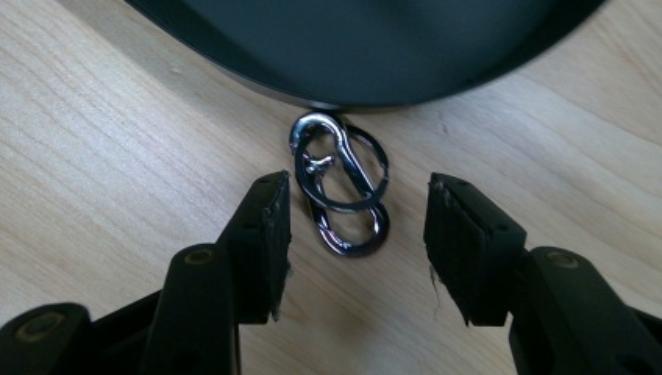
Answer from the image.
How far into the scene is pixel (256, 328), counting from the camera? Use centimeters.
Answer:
11.9 centimeters.
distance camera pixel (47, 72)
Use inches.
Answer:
4.1 inches.
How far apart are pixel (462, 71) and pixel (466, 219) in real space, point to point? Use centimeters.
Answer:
5.9 centimeters.
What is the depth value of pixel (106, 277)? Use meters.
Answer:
0.114 meters.
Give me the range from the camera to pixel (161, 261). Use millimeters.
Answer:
114 millimeters.
